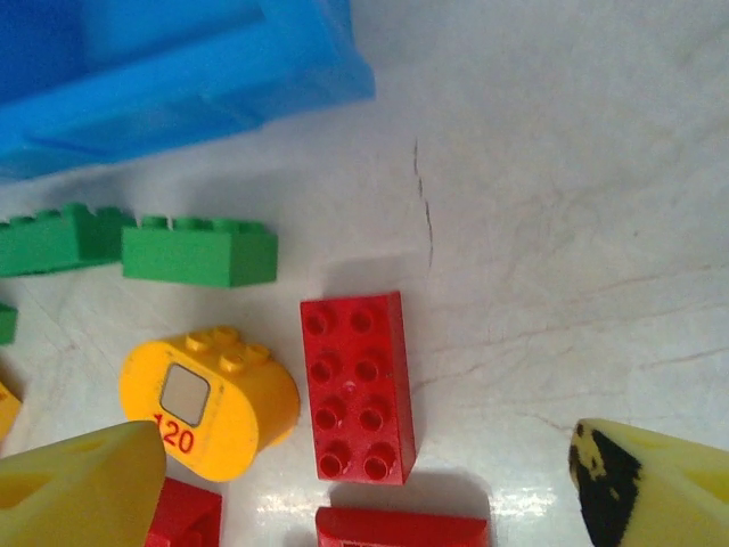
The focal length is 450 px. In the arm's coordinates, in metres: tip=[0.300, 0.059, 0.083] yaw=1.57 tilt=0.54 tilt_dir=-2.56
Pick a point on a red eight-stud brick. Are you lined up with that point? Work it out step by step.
Red eight-stud brick: at (355, 388)
Where the gripper would land: (427, 369)
Gap right in the picture ≈ -0.021 m
Gap up in the picture ≈ -0.003 m
Picture right, in the arm's axes = (cos(yaw), sin(yaw)) = (cos(1.57), sin(1.57)) = (0.001, 1.000)
Picture up, in the arm's axes = (-sin(yaw), cos(yaw)) = (-1.000, 0.001)
Move = gap right · picture right + gap up · picture up = -0.021 · (0.001, 1.000) + (-0.003) · (-1.000, 0.001) = (0.003, -0.021) m
Target = tip + move = (0.300, 0.059) + (0.003, -0.021) = (0.303, 0.038) m
Distance to move = √(0.003² + (-0.021)²) = 0.021 m
Lined up (within 0.02 m)? 0.021 ≥ 0.02, so no
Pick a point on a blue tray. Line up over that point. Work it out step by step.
Blue tray: at (182, 80)
Where the gripper would land: (427, 369)
Gap right in the picture ≈ -0.057 m
Gap up in the picture ≈ 0.090 m
Picture right, in the arm's axes = (cos(yaw), sin(yaw)) = (cos(1.57), sin(1.57)) = (0.001, 1.000)
Picture up, in the arm's axes = (-sin(yaw), cos(yaw)) = (-1.000, 0.001)
Move = gap right · picture right + gap up · picture up = -0.057 · (0.001, 1.000) + 0.090 · (-1.000, 0.001) = (-0.090, -0.057) m
Target = tip + move = (0.300, 0.059) + (-0.090, -0.057) = (0.210, 0.002) m
Distance to move = √((-0.090)² + (-0.057)²) = 0.107 m
Lined up before the move (within 0.02 m)? 0.107 ≥ 0.02, so no
